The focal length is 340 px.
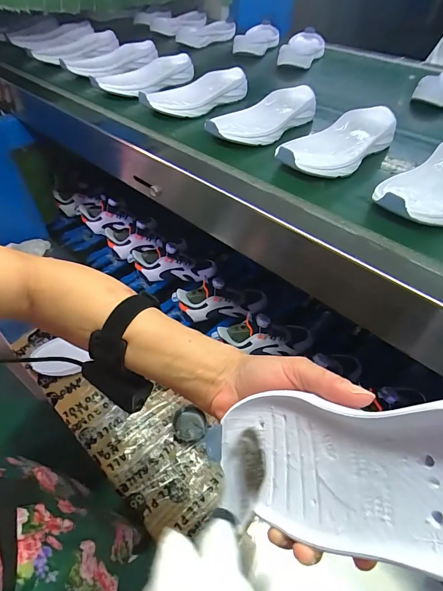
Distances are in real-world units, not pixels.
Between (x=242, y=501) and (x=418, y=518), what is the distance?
0.336 ft

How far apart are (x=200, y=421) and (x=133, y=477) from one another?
0.13m

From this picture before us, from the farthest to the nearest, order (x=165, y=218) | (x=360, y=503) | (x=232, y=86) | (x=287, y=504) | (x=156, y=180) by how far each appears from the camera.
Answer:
(x=165, y=218) > (x=232, y=86) > (x=156, y=180) > (x=287, y=504) > (x=360, y=503)

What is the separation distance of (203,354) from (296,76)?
710 mm

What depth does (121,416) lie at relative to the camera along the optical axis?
1.984 ft

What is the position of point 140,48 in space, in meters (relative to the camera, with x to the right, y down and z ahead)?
(-0.174, -0.528, 0.718)

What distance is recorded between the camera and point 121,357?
0.999 feet

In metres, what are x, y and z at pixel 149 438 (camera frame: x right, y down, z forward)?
(-0.123, 0.244, 0.579)

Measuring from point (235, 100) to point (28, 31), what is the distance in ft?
2.21

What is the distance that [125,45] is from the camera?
0.72m

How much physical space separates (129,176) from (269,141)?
223 mm

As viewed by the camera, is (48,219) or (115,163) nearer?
(115,163)

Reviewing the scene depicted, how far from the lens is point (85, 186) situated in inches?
40.14

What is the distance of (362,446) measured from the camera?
0.19 metres

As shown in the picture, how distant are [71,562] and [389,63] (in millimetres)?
1018

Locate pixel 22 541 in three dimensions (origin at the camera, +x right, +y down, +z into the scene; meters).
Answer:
(-0.167, 0.207, 0.285)

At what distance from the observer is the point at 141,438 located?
22.80 inches

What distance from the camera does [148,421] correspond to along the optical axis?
0.60m

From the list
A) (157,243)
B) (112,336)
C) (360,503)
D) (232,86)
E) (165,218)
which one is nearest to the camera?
(360,503)

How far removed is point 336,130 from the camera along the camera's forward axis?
0.47m

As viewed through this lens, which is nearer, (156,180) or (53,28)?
(156,180)

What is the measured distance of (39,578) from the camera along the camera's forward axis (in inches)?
10.79
